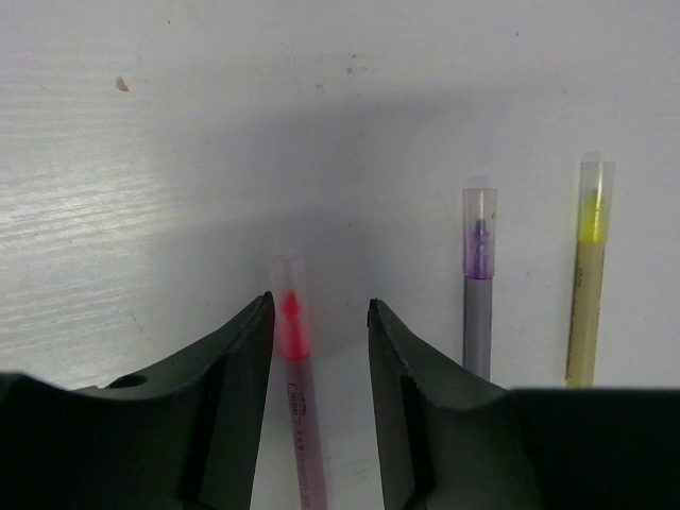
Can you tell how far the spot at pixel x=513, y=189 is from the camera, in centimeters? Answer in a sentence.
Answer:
The depth of the spot at pixel x=513, y=189 is 18.7 cm.
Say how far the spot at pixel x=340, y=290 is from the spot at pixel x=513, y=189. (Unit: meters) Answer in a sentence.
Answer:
The actual distance between the spot at pixel x=340, y=290 and the spot at pixel x=513, y=189 is close to 0.091 m.
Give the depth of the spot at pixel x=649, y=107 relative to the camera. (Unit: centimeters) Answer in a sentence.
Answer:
The spot at pixel x=649, y=107 has a depth from the camera of 20.4 cm.
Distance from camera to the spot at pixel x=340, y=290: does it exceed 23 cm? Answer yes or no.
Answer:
no
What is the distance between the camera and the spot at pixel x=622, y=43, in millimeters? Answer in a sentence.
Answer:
The camera is separated from the spot at pixel x=622, y=43 by 193 mm.
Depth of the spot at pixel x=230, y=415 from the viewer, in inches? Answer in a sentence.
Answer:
Relative to the camera, the spot at pixel x=230, y=415 sits at a depth of 3.5 in.
